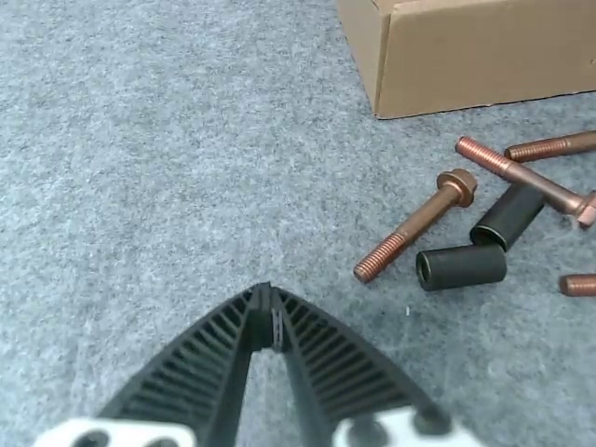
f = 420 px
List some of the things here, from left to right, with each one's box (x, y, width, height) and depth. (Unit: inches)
cardboard box: [336, 0, 260, 118], 8.2 in
copper bolt: [354, 169, 123, 114], 8.0 in
black cylinder: [416, 244, 91, 47], 7.0 in
copper bolt: [455, 137, 141, 91], 7.8 in
black cylinder: [469, 183, 76, 68], 7.4 in
copper bolt: [505, 131, 91, 32], 8.6 in
copper bolt: [559, 274, 37, 23], 7.1 in

